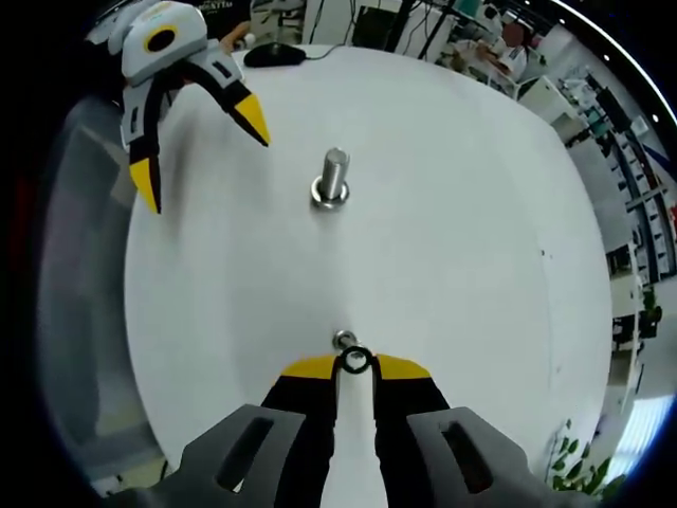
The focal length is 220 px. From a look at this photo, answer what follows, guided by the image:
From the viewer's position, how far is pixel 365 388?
0.180 m

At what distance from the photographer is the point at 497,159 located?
0.969ft

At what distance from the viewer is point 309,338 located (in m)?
0.183

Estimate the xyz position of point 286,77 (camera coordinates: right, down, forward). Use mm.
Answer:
(-95, -283, 257)

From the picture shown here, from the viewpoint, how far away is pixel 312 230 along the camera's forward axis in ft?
0.678

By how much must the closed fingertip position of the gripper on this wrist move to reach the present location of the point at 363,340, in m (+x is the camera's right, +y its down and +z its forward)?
(0.011, 0.011, 0.065)

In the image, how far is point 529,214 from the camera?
0.281m

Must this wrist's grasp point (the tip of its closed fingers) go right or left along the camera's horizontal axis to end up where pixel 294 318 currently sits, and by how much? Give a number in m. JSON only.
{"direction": "left", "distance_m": 0.049}

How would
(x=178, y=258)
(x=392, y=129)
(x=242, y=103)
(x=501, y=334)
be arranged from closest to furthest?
1. (x=242, y=103)
2. (x=178, y=258)
3. (x=501, y=334)
4. (x=392, y=129)

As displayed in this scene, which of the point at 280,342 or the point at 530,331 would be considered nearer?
the point at 280,342

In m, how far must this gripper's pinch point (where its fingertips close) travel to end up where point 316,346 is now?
0.066

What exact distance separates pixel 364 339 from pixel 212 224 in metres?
0.182

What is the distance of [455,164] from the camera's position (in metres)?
0.265

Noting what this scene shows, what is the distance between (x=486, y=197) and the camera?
26.3 centimetres

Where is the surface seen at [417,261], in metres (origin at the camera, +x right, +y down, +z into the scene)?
(0.071, 0.004, 0.218)

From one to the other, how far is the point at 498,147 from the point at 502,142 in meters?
0.036

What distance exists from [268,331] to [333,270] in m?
0.080

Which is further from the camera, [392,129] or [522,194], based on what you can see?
[522,194]

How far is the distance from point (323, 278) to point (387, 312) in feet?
0.219

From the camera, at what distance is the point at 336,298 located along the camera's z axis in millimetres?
196

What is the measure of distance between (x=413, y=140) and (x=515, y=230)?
199 mm

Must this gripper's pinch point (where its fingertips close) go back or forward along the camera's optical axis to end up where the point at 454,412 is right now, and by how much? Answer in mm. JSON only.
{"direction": "back", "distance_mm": 73}

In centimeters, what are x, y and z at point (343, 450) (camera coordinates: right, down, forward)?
(-0.4, 18.8, 16.0)

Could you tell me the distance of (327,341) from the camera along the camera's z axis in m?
0.185

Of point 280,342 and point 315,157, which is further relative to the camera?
point 315,157

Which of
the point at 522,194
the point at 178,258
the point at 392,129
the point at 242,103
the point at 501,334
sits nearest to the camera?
the point at 242,103

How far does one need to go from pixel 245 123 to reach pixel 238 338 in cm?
18.2
